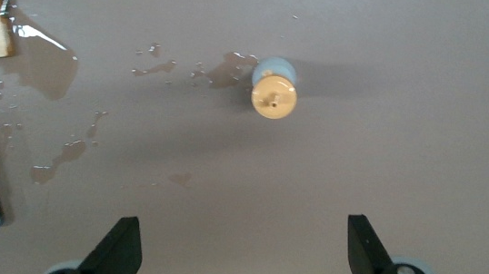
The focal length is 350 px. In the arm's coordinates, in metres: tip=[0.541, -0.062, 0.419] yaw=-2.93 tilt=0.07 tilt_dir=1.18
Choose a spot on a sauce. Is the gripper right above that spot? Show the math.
Sauce: pixel (274, 91)
Where the gripper would land: (266, 103)
Error right in the image: about 0.009 m
Error up in the image: about 0.014 m
Image right, in the arm's axes = (cos(yaw), sin(yaw)) = (cos(-2.93), sin(-2.93)) = (-0.978, -0.210)
Image up, in the arm's axes = (-sin(yaw), cos(yaw)) = (0.210, -0.978)
Move = error right * image right + error up * image up = 0.009 * (-0.978, -0.210) + 0.014 * (0.210, -0.978) = (-0.006, -0.016) m
Target = tip + move = (0.541, -0.062) + (-0.006, -0.016) = (0.535, -0.078) m
Length of the move = sqrt((-0.006)^2 + (-0.016)^2) = 0.017 m
Lined up (within 0.02 m)? 0.017 < 0.02, so yes
